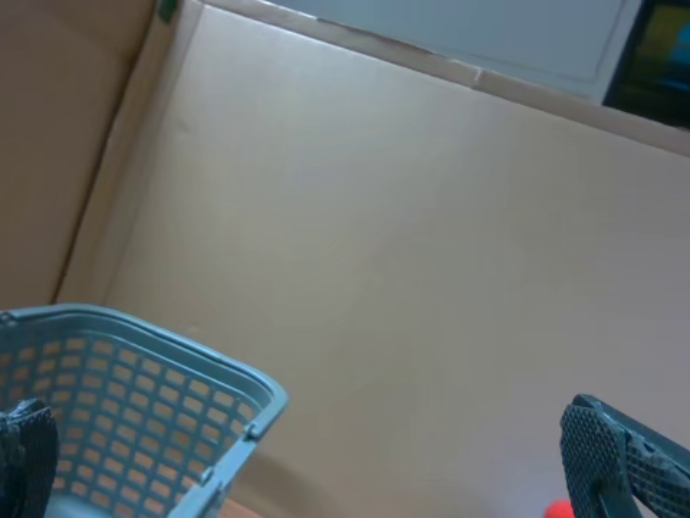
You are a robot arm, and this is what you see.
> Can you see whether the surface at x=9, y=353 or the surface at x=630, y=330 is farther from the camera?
surface at x=630, y=330
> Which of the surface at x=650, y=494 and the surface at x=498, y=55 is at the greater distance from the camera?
surface at x=498, y=55
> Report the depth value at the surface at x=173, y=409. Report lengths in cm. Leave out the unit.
57.6
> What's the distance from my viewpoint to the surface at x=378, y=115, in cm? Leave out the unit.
74.5
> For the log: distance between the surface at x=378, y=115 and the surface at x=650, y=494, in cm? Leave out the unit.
72.6
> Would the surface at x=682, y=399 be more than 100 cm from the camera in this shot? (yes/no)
No.
